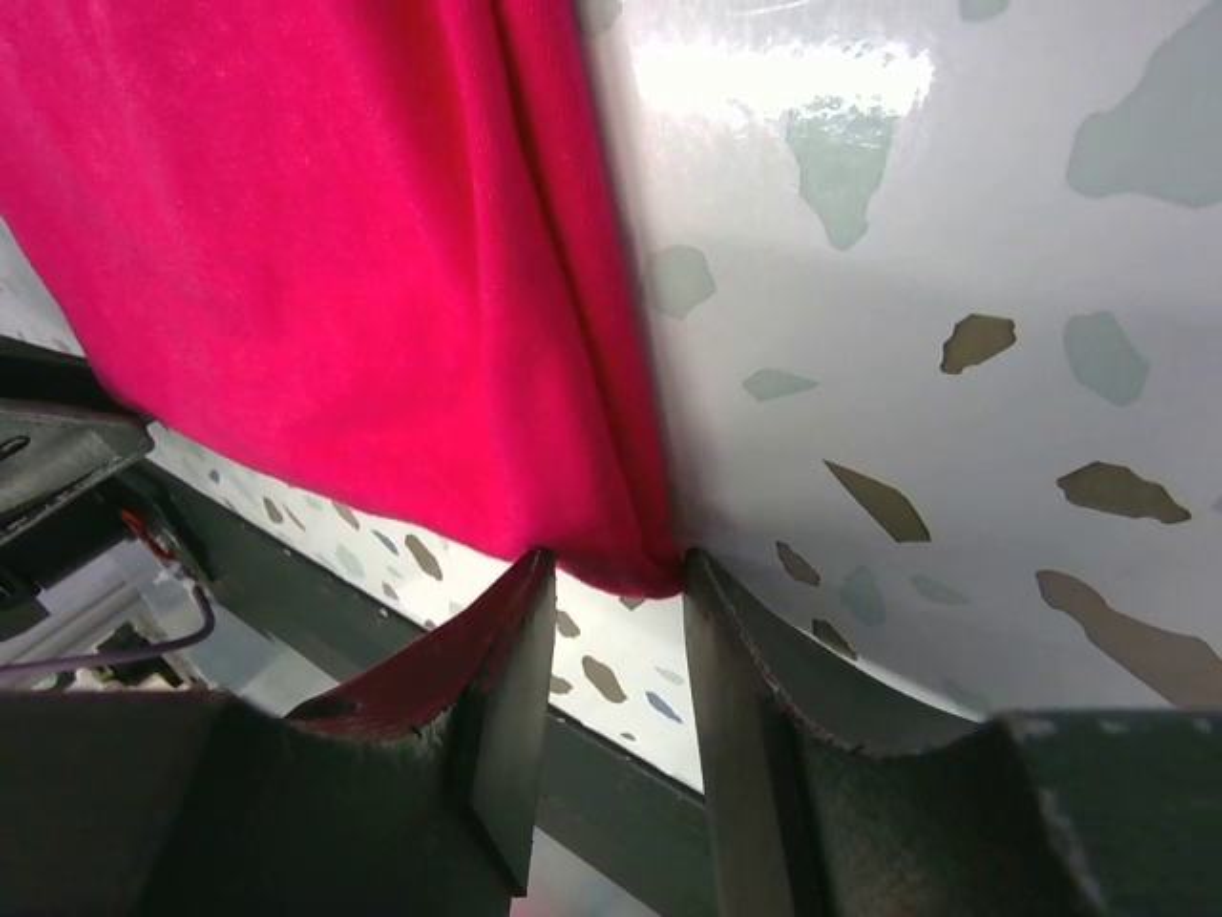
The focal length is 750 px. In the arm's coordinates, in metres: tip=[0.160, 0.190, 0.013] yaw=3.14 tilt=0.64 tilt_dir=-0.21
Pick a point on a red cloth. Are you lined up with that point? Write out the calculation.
Red cloth: pixel (316, 224)
Where the gripper would land if it went straight down: (619, 560)
Gap right in the image ≈ -0.071 m
Gap up in the image ≈ 0.051 m
Image right, in the arm's axes = (cos(yaw), sin(yaw)) = (cos(3.14), sin(3.14)) = (-1.000, 0.002)
Image up, in the arm's axes = (-sin(yaw), cos(yaw)) = (-0.002, -1.000)
Move = gap right * image right + gap up * image up = -0.071 * (-1.000, 0.002) + 0.051 * (-0.002, -1.000) = (0.071, -0.051) m
Goal = tip + move = (0.160, 0.190) + (0.071, -0.051) = (0.231, 0.139) m
Distance to move = sqrt(0.071^2 + (-0.051)^2) = 0.087 m
Lined up (within 0.02 m)? 0.087 >= 0.02, so no
